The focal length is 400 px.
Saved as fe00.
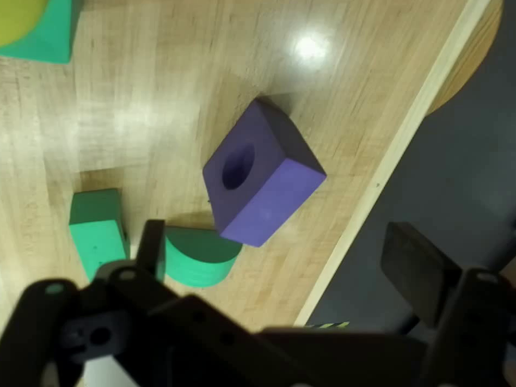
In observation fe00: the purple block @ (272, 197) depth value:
26 centimeters
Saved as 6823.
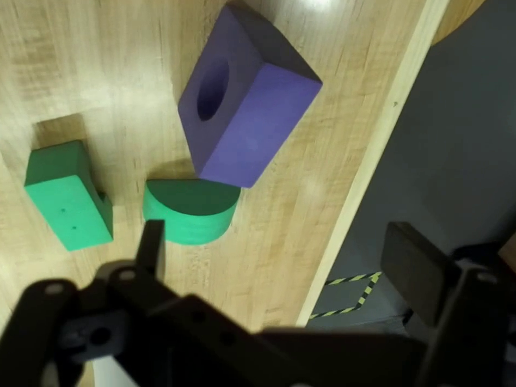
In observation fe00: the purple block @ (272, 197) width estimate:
9 centimeters
